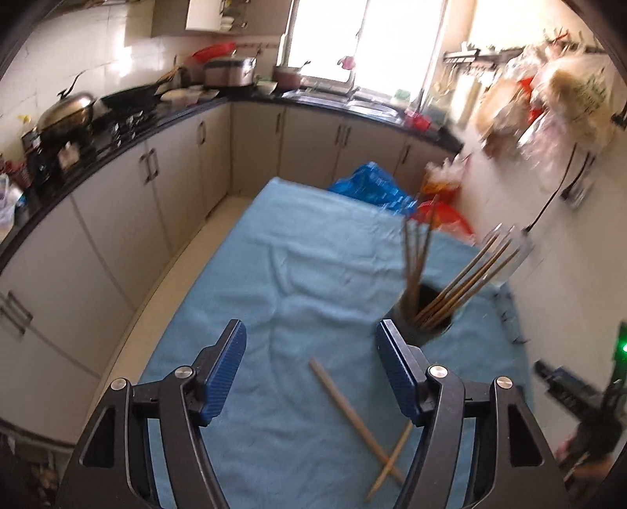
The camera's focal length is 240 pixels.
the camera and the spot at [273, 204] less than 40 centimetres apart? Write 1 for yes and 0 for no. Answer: 0
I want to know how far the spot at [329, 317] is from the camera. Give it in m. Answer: ~0.362 metres
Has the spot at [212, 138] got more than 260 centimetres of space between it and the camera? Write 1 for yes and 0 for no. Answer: 0
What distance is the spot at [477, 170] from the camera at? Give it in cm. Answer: ~93.4 centimetres
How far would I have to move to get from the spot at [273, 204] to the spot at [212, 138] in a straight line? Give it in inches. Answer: ~40.2 inches
